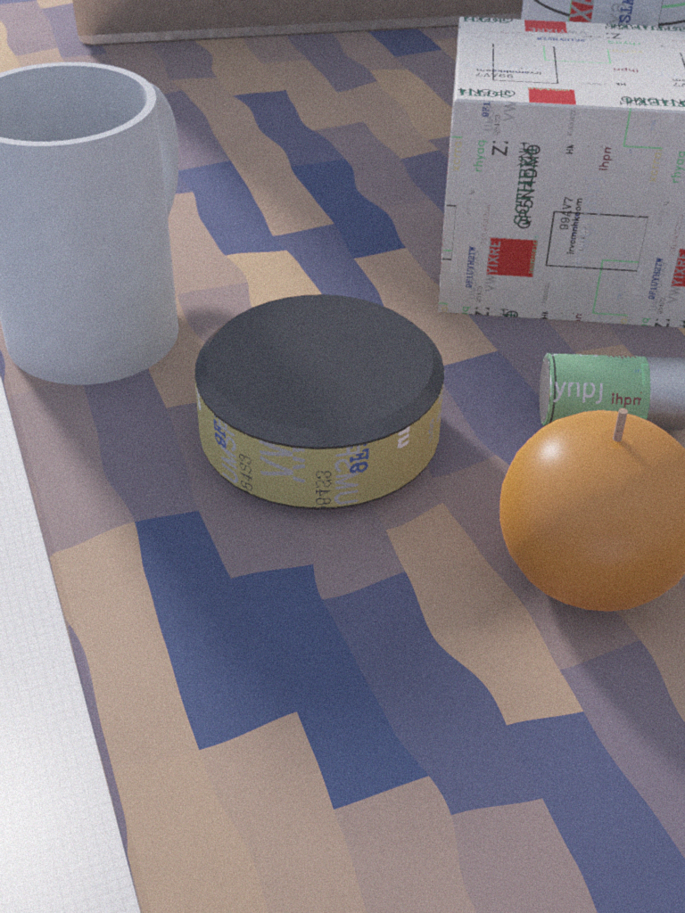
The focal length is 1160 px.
Q: From the camera, how far is the can located at (x=319, y=401) (centimetres)?
A: 37.4 cm.
Q: Could you estimate how far the mug located at (x=86, y=221) is from the camera (centimetres)?
A: 39.3 cm.
Q: Measure how much further back the point at (x=1, y=555) is relative to the point at (x=12, y=86). [centimetres]
A: 111.7 cm.
